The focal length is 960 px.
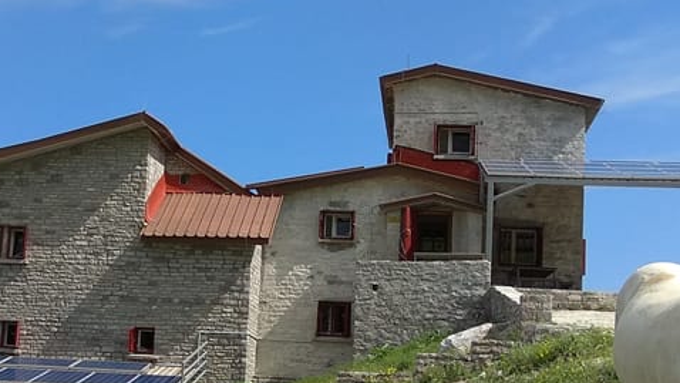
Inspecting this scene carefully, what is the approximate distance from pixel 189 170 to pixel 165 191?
1.82m

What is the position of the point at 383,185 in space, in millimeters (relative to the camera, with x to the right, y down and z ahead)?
(1425, -171, 33088)

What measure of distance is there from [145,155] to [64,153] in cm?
278

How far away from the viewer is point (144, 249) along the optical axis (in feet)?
99.9

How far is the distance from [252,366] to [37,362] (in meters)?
6.91

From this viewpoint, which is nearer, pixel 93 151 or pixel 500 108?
pixel 93 151

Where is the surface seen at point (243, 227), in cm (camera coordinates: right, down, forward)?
(-313, 116, 3070)

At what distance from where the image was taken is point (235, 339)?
1185 inches

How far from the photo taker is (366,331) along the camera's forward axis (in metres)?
29.7

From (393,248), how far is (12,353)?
13.1 meters

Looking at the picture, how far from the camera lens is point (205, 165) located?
34504 mm

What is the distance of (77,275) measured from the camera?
30.4m

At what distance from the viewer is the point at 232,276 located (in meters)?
30.5

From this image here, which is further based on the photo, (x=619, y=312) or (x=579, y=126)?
(x=579, y=126)

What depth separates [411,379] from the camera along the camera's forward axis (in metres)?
20.1

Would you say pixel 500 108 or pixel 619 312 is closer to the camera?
pixel 619 312

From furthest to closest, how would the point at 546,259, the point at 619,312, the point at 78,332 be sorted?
the point at 546,259 > the point at 78,332 > the point at 619,312

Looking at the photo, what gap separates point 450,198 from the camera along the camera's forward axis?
3268 centimetres

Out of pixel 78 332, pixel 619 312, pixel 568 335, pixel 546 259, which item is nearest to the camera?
pixel 619 312

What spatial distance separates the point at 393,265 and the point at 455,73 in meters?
10.2

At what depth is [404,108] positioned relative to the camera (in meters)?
37.5

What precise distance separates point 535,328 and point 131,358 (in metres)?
13.9

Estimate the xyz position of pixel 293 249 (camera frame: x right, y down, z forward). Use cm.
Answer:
(-160, 199, 3230)
